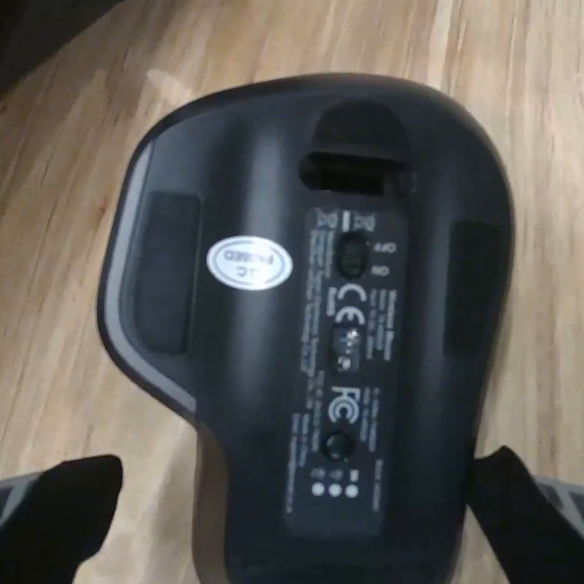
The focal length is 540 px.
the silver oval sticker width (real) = 1.0 cm
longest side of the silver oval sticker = 1.7 cm
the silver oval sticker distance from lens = 10.2 cm
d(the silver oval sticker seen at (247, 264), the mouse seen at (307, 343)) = 1.9 cm
